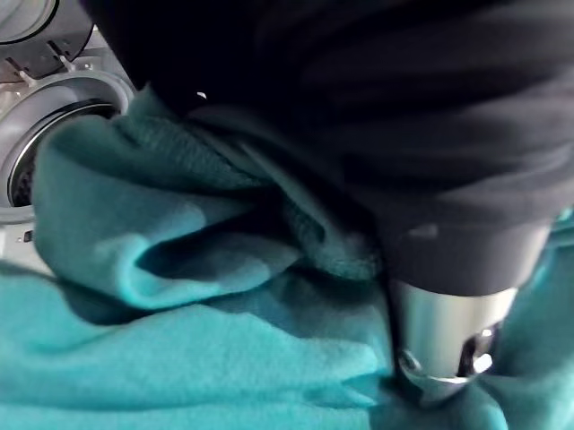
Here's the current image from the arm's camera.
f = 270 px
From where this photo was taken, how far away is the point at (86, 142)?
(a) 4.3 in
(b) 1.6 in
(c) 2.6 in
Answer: c
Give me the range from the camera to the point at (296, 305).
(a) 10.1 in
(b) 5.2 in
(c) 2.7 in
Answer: c
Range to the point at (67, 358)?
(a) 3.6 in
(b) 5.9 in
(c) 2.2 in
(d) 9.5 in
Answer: c
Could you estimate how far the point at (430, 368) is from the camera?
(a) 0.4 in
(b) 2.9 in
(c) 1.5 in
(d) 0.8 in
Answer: b
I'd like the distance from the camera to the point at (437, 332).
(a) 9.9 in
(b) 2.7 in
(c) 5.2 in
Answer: b
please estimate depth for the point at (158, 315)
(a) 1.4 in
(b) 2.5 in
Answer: b
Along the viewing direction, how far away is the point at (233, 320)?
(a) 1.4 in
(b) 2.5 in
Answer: b
